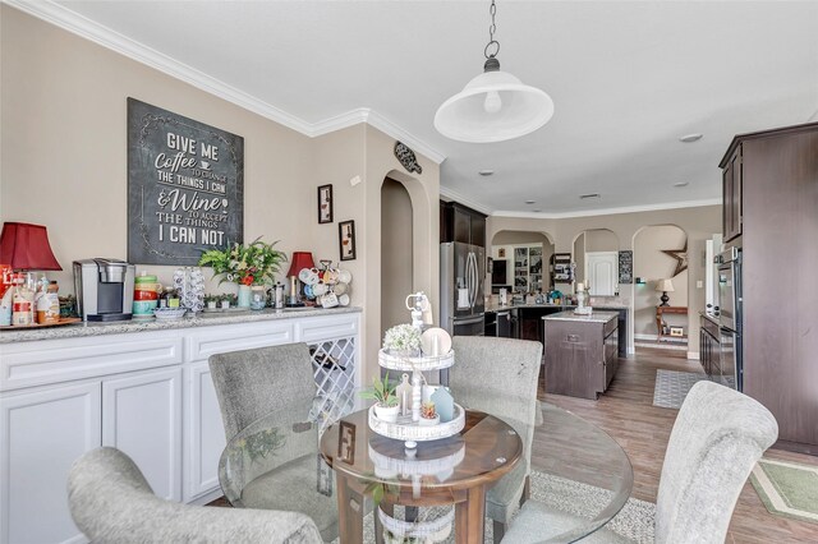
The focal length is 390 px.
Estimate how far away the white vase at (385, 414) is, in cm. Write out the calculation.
Edges: (371, 406), (399, 409)
Physical size ≈ 9.4 cm
Apparent size = sqrt((399 - 371)^2 + (409 - 406)^2) = 28 px
Depth = focal length * physical size / apparent size = 390 * 9.4 / 28 = 130.9 cm
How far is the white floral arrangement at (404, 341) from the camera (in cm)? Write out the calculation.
Edges: (383, 339), (420, 339)
Physical size ≈ 13.0 cm
Apparent size = 420 - 383 = 37 px
Depth = focal length * physical size / apparent size = 390 * 13.0 / 37 = 137.0 cm
